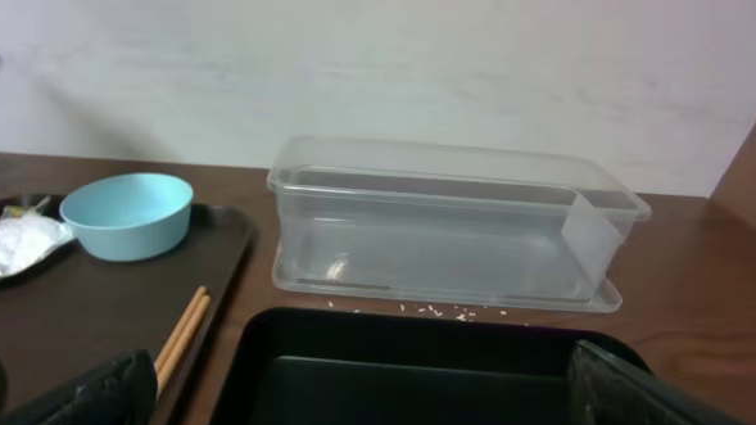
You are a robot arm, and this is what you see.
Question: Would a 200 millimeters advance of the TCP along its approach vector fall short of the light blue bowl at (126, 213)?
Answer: Yes.

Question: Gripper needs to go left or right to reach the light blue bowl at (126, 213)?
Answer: I'd say left.

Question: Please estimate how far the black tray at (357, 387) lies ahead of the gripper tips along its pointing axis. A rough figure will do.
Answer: Approx. 15 centimeters.

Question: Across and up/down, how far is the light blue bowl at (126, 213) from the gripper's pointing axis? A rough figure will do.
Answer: The gripper should go 24 centimeters to the left and 10 centimeters down.

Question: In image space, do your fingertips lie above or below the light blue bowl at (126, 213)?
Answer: In the photo, the fingertips are below the light blue bowl at (126, 213).

